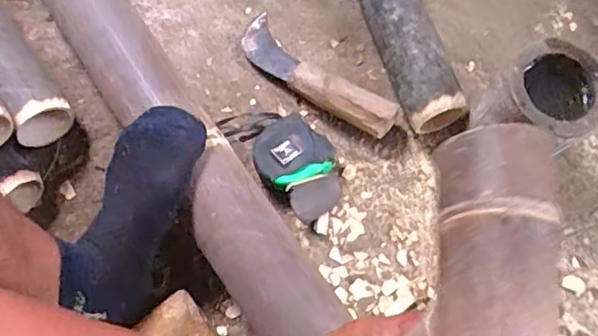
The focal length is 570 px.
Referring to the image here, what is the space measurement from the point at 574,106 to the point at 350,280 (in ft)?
0.910

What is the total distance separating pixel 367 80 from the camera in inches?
26.62

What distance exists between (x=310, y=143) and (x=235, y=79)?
14.6cm

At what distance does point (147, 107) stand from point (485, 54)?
0.397m

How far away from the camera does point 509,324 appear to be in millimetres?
288

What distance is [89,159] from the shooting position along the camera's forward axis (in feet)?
2.158

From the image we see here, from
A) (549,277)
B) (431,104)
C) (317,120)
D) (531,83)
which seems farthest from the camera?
(317,120)

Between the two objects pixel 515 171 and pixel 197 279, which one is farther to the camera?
pixel 197 279

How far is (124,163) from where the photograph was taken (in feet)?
1.750

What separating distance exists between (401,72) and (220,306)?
0.319 meters

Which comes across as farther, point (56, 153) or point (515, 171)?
point (56, 153)

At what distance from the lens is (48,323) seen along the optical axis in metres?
0.308

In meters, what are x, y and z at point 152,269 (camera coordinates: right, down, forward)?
(-0.152, 0.106, 0.591)

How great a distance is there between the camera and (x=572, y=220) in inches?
24.48

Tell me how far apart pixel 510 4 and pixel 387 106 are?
218mm

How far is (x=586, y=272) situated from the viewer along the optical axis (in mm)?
606

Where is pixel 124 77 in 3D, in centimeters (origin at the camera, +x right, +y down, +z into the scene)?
(-17.5, -9.1, 57.2)

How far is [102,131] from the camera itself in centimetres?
67.1

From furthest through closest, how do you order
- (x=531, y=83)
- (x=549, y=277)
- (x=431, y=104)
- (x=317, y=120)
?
(x=317, y=120)
(x=431, y=104)
(x=531, y=83)
(x=549, y=277)

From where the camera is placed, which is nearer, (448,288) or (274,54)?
(448,288)

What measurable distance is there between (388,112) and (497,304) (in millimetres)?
356

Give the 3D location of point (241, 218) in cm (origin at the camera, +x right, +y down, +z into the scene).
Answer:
(-5.2, 4.6, 51.8)

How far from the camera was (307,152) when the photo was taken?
610 mm
